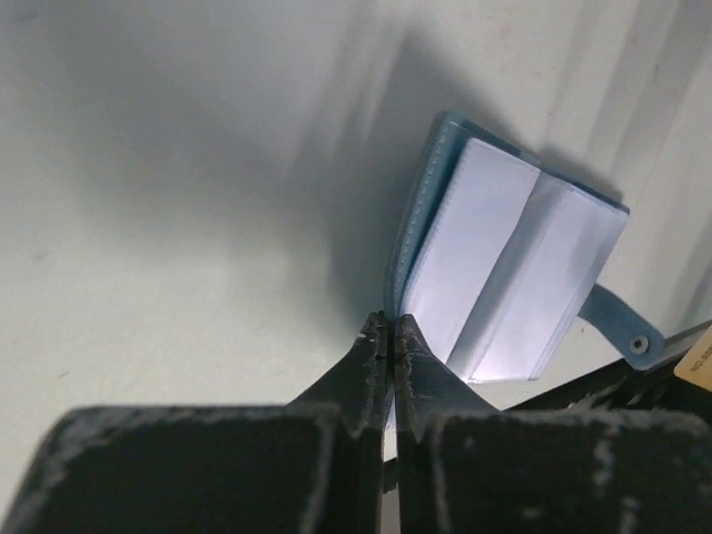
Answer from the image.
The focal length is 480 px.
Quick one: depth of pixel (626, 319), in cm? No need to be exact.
22 centimeters

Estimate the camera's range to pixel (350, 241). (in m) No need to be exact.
0.16 meters

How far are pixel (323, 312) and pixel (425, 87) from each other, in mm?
79 millimeters

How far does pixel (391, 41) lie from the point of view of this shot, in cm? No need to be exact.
13 centimeters

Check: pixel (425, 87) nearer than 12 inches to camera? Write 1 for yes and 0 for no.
1

